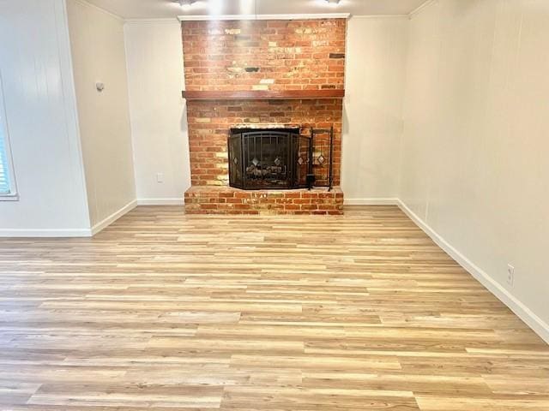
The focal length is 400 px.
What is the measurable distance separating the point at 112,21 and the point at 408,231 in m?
4.23

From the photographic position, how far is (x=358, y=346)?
224 centimetres

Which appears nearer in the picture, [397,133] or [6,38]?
[6,38]

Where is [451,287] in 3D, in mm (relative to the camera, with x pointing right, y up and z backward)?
(1314, -608, -2988)

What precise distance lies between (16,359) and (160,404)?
95cm

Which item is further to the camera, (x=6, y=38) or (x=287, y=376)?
(x=6, y=38)

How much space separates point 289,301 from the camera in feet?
9.11

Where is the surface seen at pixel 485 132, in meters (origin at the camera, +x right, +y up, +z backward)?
(1.58, 0.55, -3.01)

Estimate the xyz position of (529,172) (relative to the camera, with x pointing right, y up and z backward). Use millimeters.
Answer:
(1551, 201, -2449)

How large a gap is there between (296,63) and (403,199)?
2.23m

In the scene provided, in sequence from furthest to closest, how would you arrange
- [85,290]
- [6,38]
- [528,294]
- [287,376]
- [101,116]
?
[101,116], [6,38], [85,290], [528,294], [287,376]

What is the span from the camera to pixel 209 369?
6.76 ft

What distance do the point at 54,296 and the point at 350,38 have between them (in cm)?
435

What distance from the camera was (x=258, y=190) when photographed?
5.13 metres

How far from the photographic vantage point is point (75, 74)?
13.0 ft

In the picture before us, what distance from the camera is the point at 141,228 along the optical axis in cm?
456

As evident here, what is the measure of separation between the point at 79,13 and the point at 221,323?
348 centimetres

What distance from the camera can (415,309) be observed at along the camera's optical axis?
266 centimetres

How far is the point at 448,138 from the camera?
12.2 ft

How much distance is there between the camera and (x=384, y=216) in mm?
4961

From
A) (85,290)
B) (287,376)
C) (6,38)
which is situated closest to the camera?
(287,376)

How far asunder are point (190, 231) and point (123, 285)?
1402 mm

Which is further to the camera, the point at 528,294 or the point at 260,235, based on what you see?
the point at 260,235
